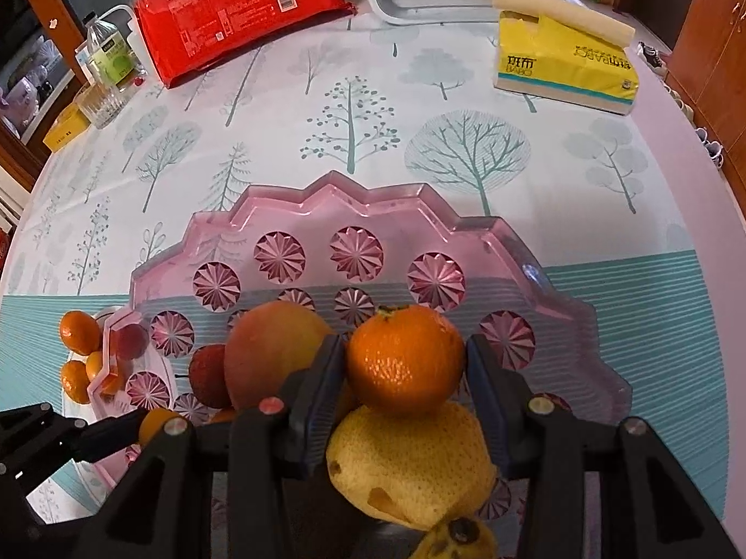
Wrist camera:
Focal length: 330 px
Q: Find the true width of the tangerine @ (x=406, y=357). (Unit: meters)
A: 0.041m or so.
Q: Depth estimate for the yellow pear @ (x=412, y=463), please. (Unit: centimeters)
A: Close to 10.2cm.
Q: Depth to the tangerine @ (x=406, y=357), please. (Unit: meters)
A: The depth is 0.103m.
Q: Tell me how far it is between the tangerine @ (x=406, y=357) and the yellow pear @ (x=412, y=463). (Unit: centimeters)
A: Straight line: 4.1cm.
